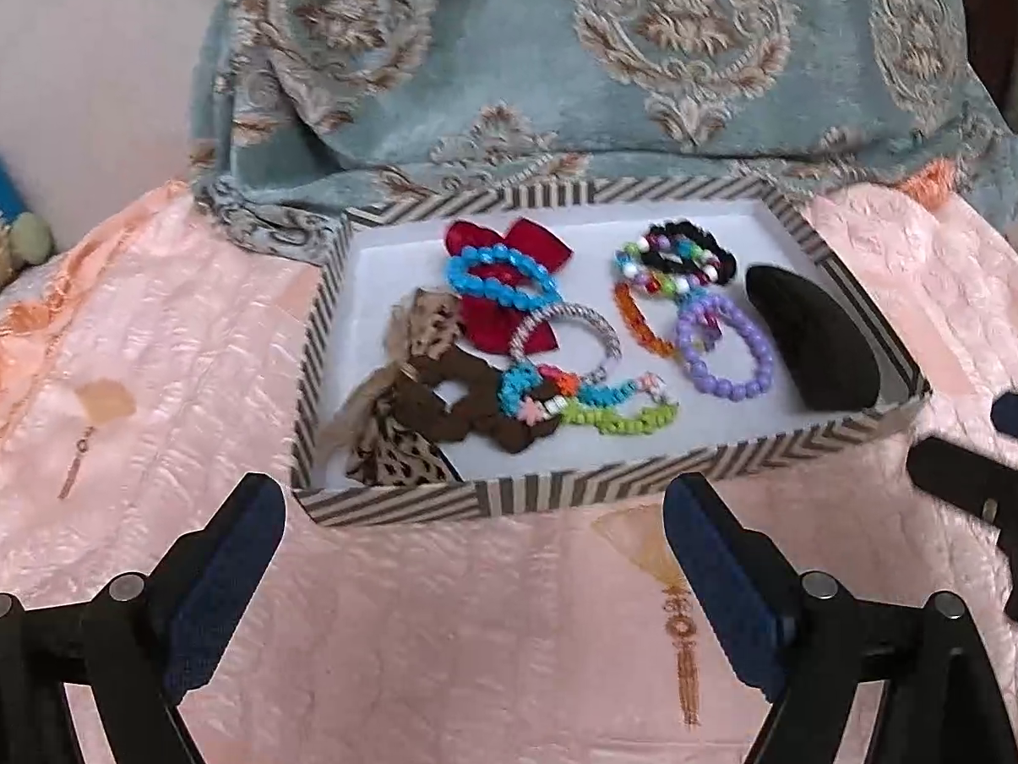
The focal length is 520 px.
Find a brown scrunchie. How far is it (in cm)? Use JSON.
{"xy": [416, 406], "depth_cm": 24.7}
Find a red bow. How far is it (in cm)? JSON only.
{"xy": [491, 322], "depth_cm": 29.0}
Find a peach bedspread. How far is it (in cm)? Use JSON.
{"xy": [496, 669], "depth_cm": 17.1}
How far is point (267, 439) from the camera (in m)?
0.259
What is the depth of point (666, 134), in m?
0.401
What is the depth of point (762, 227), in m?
0.358
